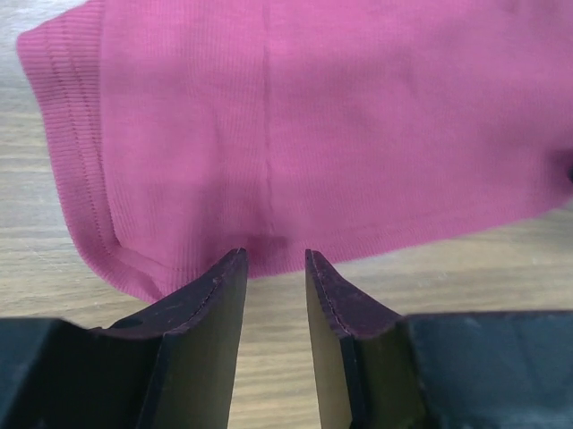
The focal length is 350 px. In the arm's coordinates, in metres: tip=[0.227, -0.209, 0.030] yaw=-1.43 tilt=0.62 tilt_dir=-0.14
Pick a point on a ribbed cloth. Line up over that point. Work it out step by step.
Ribbed cloth: at (343, 129)
Going straight down, the gripper lands at: (268, 241)
Gap right in the image ≈ 0.036 m
Gap up in the image ≈ 0.052 m
Image right, in the arm's axes = (cos(yaw), sin(yaw)) = (cos(-1.43), sin(-1.43)) = (0.140, -0.990)
Image up, in the arm's axes = (-sin(yaw), cos(yaw)) = (0.990, 0.140)
Move = gap right · image right + gap up · image up = 0.036 · (0.140, -0.990) + 0.052 · (0.990, 0.140) = (0.057, -0.028) m
Goal = tip + move = (0.227, -0.209) + (0.057, -0.028) = (0.284, -0.237) m
Length of the move = √(0.057² + (-0.028)²) = 0.064 m
Lined up before the move (within 0.02 m)? 0.064 ≥ 0.02, so no
